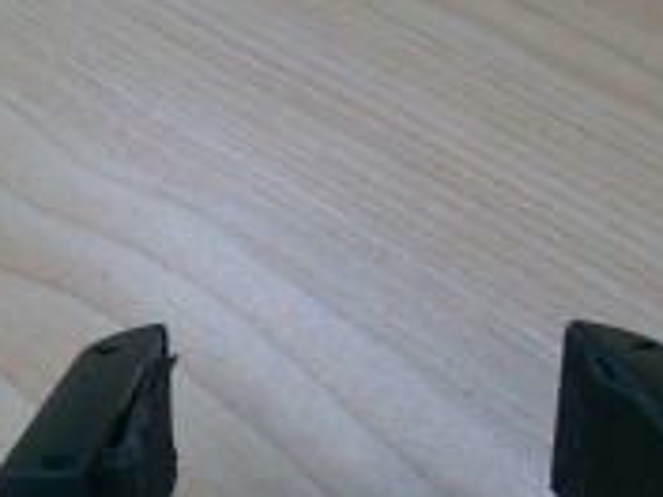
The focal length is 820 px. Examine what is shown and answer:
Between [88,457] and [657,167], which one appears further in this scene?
[657,167]

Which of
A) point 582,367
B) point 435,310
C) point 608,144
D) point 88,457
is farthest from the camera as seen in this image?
point 608,144

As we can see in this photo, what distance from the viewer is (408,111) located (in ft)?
0.554

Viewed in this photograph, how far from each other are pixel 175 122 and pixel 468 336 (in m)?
0.074

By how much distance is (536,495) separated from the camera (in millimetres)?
123

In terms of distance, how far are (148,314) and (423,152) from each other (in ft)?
0.202

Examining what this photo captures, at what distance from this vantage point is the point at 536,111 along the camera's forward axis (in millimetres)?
169

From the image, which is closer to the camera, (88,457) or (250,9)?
(88,457)

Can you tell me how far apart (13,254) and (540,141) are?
103 millimetres

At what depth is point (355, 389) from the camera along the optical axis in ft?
0.437

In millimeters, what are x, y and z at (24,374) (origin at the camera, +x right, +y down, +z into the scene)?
(-52, 21, 134)

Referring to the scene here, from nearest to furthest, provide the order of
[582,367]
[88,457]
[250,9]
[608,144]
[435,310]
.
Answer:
[88,457] → [582,367] → [435,310] → [608,144] → [250,9]

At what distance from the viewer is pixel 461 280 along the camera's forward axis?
145 millimetres

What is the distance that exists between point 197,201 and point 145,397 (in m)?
0.077

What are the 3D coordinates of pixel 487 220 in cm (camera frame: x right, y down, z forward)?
(2.9, -0.5, 15.3)

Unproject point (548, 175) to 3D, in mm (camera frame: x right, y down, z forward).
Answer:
(41, -14, 159)

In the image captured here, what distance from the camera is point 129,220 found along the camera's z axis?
153 mm

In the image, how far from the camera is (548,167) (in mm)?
160

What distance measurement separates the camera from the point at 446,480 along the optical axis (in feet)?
0.408

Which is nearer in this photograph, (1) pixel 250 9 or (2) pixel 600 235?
(2) pixel 600 235

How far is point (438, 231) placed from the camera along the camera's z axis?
15.2 cm

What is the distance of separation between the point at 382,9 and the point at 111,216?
77mm
